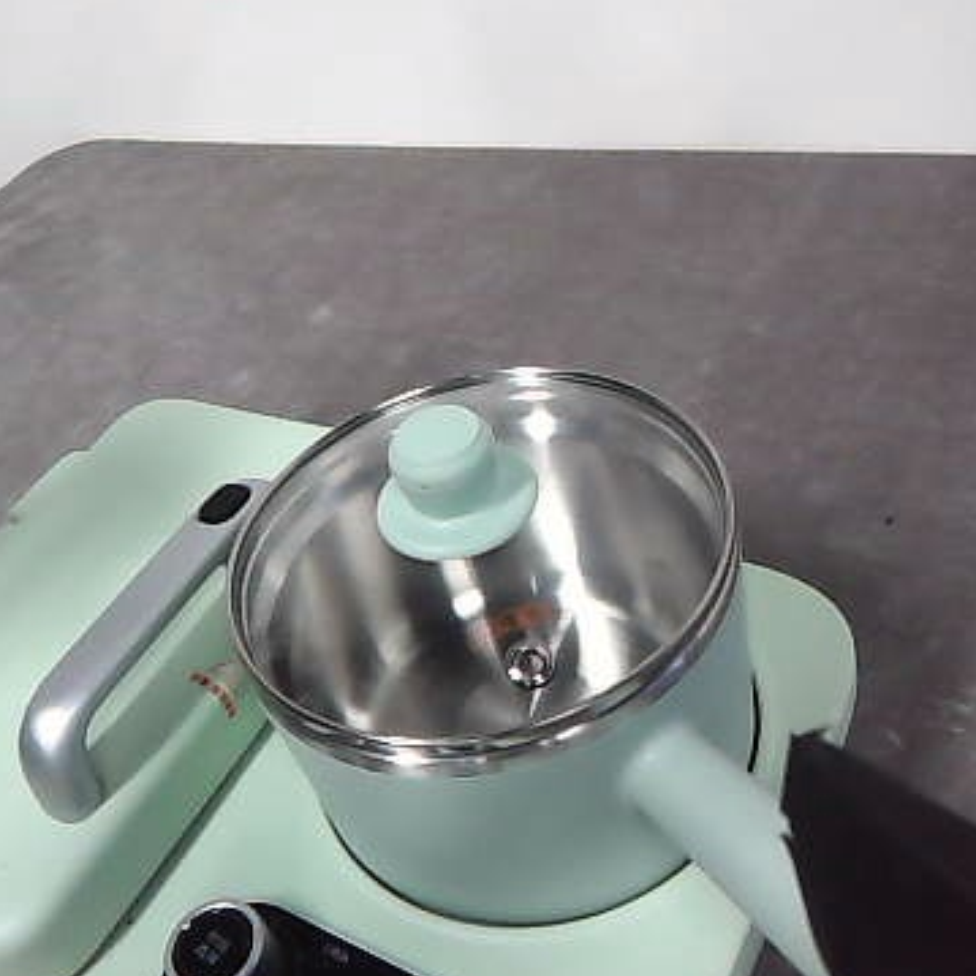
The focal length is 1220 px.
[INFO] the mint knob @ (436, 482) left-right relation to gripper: right
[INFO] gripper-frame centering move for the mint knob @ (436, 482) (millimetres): 22 to the right, then 52 down
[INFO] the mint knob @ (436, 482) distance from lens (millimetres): 345
